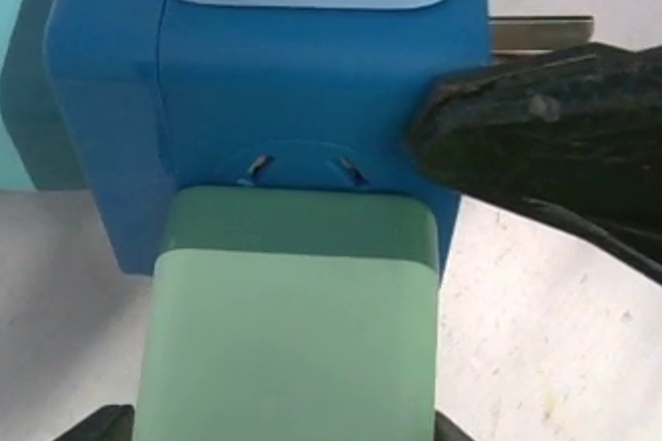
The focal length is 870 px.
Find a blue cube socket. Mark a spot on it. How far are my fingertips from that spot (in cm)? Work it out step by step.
Where the fingertips would meet: pixel (272, 424), depth: about 14.9 cm
Blue cube socket: pixel (215, 95), depth: about 11.5 cm
Ahead = object depth - fingertip depth = 11.5 - 14.9 = -3.4 cm
Right of the fingertips: about -0.6 cm
Down from the fingertips: about -4.7 cm
Distance = sqrt(ahead^2 + right^2 + down^2) = sqrt((-3.4)^2 + (-0.6)^2 + (-4.7)^2) = 5.8 cm
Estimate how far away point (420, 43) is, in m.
0.111
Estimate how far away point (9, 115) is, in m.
0.135
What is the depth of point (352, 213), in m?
0.127
